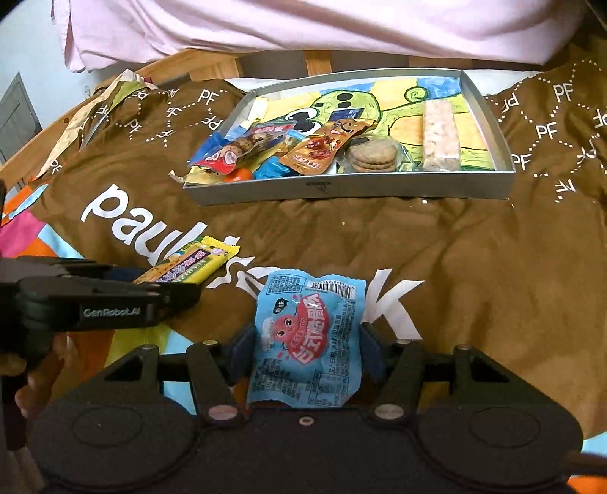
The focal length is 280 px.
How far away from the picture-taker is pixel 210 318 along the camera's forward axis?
0.598 ft

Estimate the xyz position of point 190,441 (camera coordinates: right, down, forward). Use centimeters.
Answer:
(-2.3, 3.5, 4.4)

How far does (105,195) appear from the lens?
0.976ft

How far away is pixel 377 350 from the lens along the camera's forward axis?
0.334 feet

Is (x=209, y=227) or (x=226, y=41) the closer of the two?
(x=209, y=227)

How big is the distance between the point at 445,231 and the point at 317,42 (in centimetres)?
39.4

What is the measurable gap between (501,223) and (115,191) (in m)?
0.43

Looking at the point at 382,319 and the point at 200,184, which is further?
the point at 200,184

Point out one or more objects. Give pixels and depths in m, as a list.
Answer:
- pale bar [440,132]: 0.234 m
- grey tray [342,189]: 0.256 m
- light-blue packet [307,342]: 0.132 m

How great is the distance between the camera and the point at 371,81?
36.6 cm

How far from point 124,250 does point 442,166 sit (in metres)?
0.33

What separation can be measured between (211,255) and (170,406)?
0.20m

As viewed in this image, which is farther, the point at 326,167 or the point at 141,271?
the point at 326,167

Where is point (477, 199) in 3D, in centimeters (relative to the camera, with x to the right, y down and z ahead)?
(15.3, -5.6, 21.6)

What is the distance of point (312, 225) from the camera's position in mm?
264

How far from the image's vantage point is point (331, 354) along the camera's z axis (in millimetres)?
129

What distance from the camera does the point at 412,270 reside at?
19.2 cm

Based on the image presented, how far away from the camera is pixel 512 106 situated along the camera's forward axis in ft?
0.83
